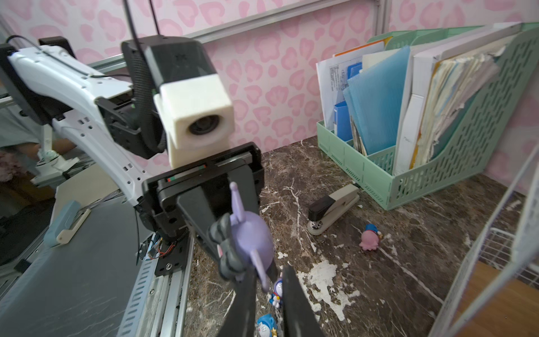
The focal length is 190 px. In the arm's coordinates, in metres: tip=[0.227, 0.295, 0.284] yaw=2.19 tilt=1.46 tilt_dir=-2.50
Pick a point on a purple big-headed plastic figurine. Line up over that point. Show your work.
Purple big-headed plastic figurine: at (250, 236)
Spot straight below the gripper: (269, 280)
Offset right in the picture ~ -0.009 m
Offset up in the picture ~ 0.018 m
Picture right, in the arm's axes = (cos(yaw), sin(yaw)) = (cos(2.19), sin(2.19)) = (-0.580, 0.814)
Picture up, in the arm's axes = (-sin(yaw), cos(yaw)) = (-0.814, -0.580)
Move = offset right * picture right + offset up * picture up = -0.009 * (-0.580, 0.814) + 0.018 * (-0.814, -0.580) = (-0.009, -0.018) m
Target = tip + move = (0.227, 0.295) + (-0.009, -0.018) = (0.218, 0.277) m
Length of the move = sqrt((-0.009)**2 + (-0.018)**2) = 0.02012 m
Lined up before moving (within 0.02 m)? 0.02012 >= 0.02, so no
